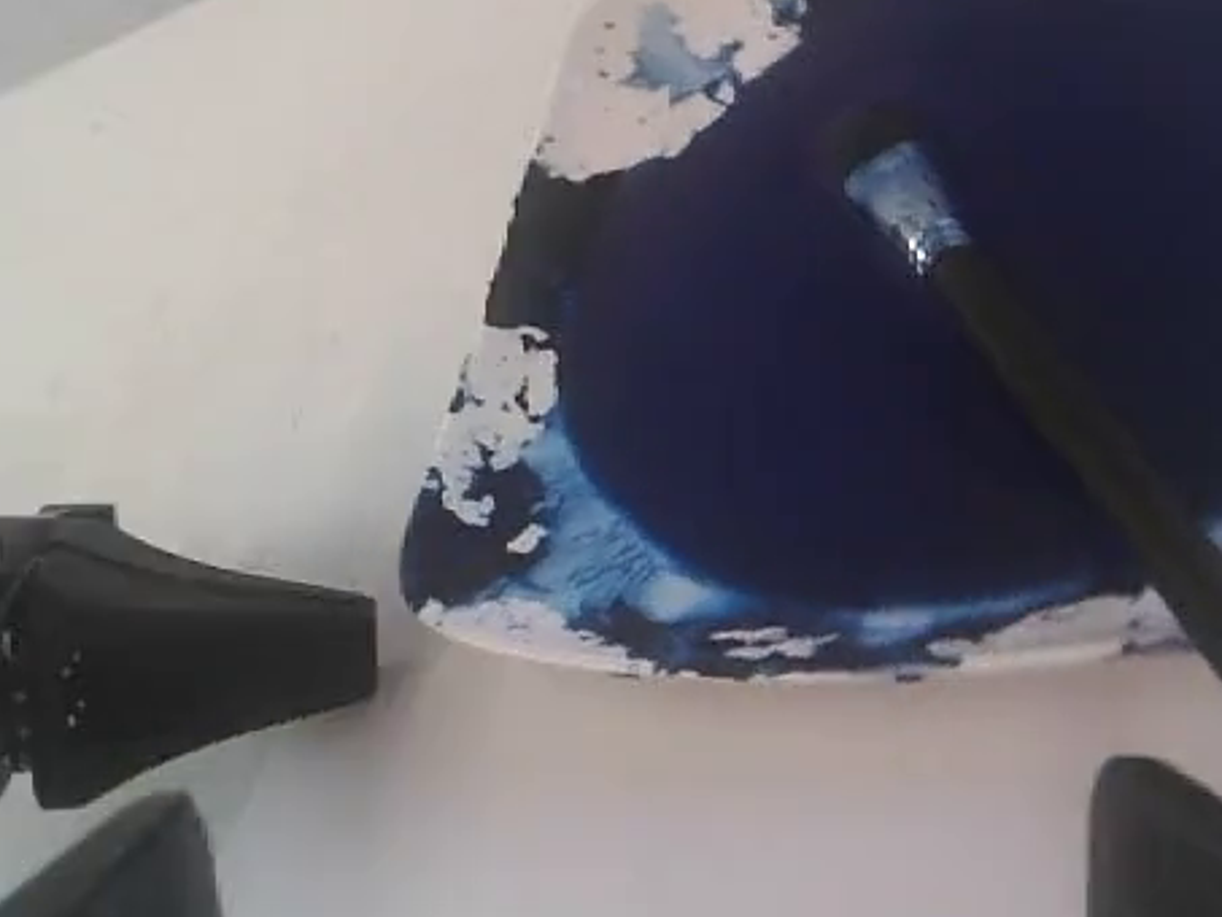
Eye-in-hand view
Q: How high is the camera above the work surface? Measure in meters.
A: 0.210 m
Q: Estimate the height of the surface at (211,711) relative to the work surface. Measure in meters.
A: 0.029 m
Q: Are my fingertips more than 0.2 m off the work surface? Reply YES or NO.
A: NO
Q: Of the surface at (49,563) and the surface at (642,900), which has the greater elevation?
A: the surface at (49,563)
